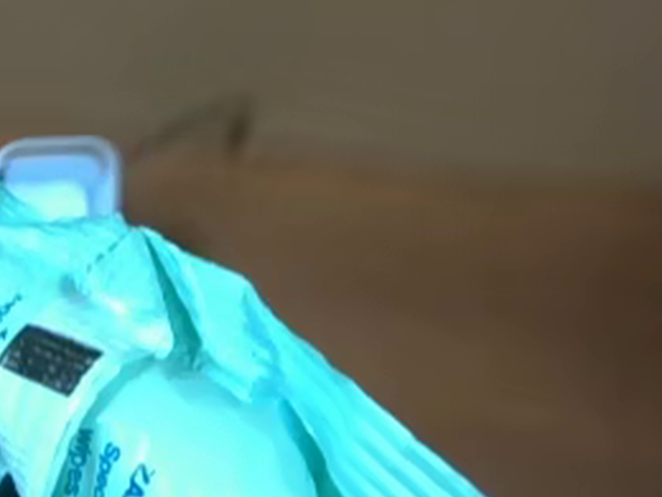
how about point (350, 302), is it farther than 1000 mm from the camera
nope
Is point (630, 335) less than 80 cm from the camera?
yep
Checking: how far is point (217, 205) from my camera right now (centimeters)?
around 60.9 cm
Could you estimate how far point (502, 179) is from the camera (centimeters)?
around 62.7 cm
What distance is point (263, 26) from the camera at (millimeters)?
around 522 mm
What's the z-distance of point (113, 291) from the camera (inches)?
around 3.4 in
